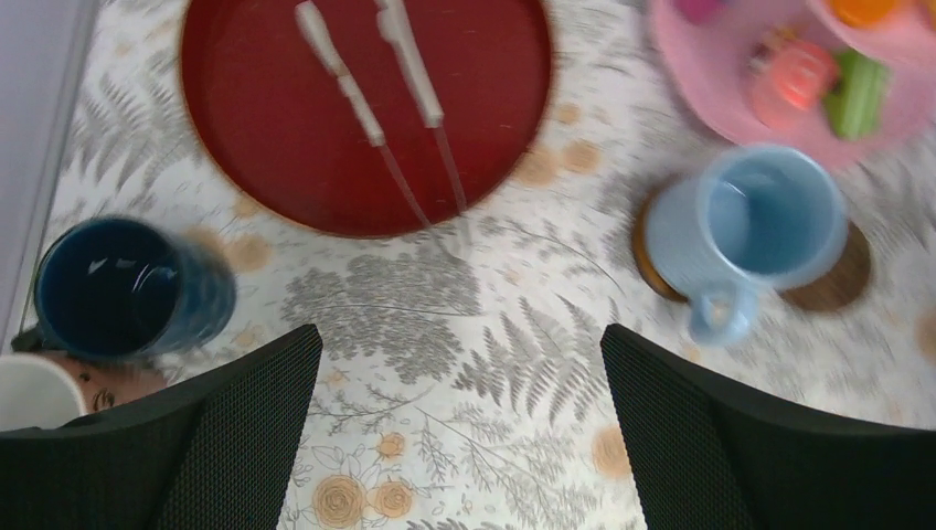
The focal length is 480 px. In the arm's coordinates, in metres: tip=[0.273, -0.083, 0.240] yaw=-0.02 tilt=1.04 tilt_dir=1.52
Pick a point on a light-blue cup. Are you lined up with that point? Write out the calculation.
Light-blue cup: at (745, 221)
Going straight down, the gripper lands at: (452, 340)
Offset right in the image ~ 0.231 m
Offset up in the image ~ 0.095 m
Image right, in the arm's axes = (cos(yaw), sin(yaw)) = (cos(-0.02), sin(-0.02)) = (1.000, -0.020)
Image up, in the arm's axes = (-sin(yaw), cos(yaw)) = (0.020, 1.000)
Move = offset right * image right + offset up * image up = 0.231 * (1.000, -0.020) + 0.095 * (0.020, 1.000) = (0.233, 0.090) m
Target = tip + move = (0.273, -0.083) + (0.233, 0.090) = (0.506, 0.007) m
Length of the move = sqrt(0.233**2 + 0.090**2) = 0.250 m
Lined up (within 0.02 m)? 0.250 >= 0.02, so no
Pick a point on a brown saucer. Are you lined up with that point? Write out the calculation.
Brown saucer: at (823, 297)
Going straight down, the gripper lands at: (452, 340)
Offset right in the image ~ 0.304 m
Offset up in the image ~ 0.036 m
Image right, in the arm's axes = (cos(yaw), sin(yaw)) = (cos(-0.02), sin(-0.02)) = (1.000, -0.020)
Image up, in the arm's axes = (-sin(yaw), cos(yaw)) = (0.020, 1.000)
Move = offset right * image right + offset up * image up = 0.304 * (1.000, -0.020) + 0.036 * (0.020, 1.000) = (0.305, 0.030) m
Target = tip + move = (0.273, -0.083) + (0.305, 0.030) = (0.578, -0.053) m
Length of the move = sqrt(0.305**2 + 0.030**2) = 0.306 m
Lined up (within 0.02 m)? 0.306 >= 0.02, so no
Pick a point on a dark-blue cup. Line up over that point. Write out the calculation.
Dark-blue cup: at (135, 292)
Going straight down, the gripper lands at: (452, 340)
Offset right in the image ~ -0.241 m
Offset up in the image ~ 0.034 m
Image right, in the arm's axes = (cos(yaw), sin(yaw)) = (cos(-0.02), sin(-0.02)) = (1.000, -0.020)
Image up, in the arm's axes = (-sin(yaw), cos(yaw)) = (0.020, 1.000)
Move = offset right * image right + offset up * image up = -0.241 * (1.000, -0.020) + 0.034 * (0.020, 1.000) = (-0.240, 0.039) m
Target = tip + move = (0.273, -0.083) + (-0.240, 0.039) = (0.033, -0.044) m
Length of the move = sqrt((-0.240)**2 + 0.039**2) = 0.243 m
Already lined up (within 0.02 m)? 0.243 >= 0.02, so no
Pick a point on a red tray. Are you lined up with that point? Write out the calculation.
Red tray: at (277, 127)
Going straight down, the gripper lands at: (452, 340)
Offset right in the image ~ -0.145 m
Offset up in the image ~ 0.171 m
Image right, in the arm's axes = (cos(yaw), sin(yaw)) = (cos(-0.02), sin(-0.02)) = (1.000, -0.020)
Image up, in the arm's axes = (-sin(yaw), cos(yaw)) = (0.020, 1.000)
Move = offset right * image right + offset up * image up = -0.145 * (1.000, -0.020) + 0.171 * (0.020, 1.000) = (-0.142, 0.174) m
Target = tip + move = (0.273, -0.083) + (-0.142, 0.174) = (0.131, 0.091) m
Length of the move = sqrt((-0.142)**2 + 0.174**2) = 0.225 m
Lined up (within 0.02 m)? 0.225 >= 0.02, so no
